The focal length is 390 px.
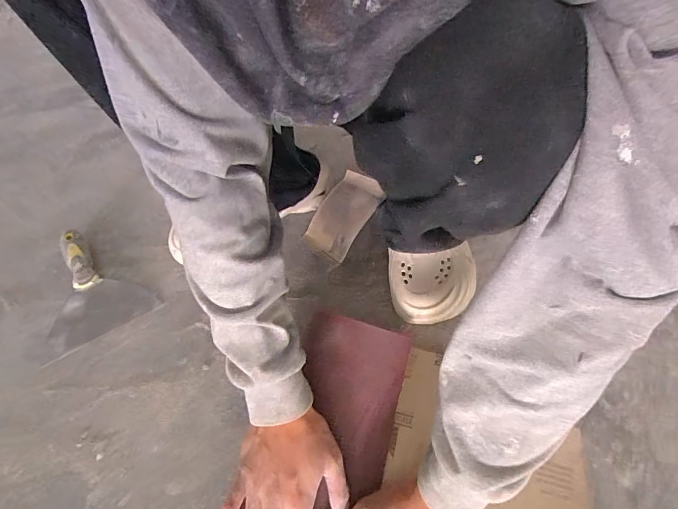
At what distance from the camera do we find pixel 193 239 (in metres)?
0.31

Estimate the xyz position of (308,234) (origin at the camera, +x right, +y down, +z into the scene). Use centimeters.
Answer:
(-4.6, -3.1, 60.0)

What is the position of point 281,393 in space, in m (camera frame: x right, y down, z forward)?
(-0.051, 0.125, 0.358)

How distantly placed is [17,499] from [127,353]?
0.522 ft

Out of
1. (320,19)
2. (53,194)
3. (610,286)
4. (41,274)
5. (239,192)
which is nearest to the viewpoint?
(320,19)

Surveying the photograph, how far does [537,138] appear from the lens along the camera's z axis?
0.563 ft

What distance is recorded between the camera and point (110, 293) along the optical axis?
543mm

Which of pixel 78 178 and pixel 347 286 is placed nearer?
pixel 347 286

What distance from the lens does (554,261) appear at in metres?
0.24

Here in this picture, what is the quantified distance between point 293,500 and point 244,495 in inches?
1.82

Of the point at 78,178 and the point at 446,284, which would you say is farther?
the point at 78,178

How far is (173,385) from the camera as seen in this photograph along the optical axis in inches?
18.43

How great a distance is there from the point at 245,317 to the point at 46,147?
696 millimetres

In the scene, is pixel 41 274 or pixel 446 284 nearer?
pixel 446 284

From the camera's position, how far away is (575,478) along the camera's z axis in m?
0.39

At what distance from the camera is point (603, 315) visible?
232mm

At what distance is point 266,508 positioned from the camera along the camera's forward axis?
35.4cm

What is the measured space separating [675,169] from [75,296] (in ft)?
2.09

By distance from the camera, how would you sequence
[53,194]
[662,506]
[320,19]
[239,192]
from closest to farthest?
[320,19] < [239,192] < [662,506] < [53,194]

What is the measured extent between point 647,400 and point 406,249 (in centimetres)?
32.6

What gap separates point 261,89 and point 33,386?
0.46 metres

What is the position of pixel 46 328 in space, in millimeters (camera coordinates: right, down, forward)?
(-376, 94, 516)

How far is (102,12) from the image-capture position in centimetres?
23.3
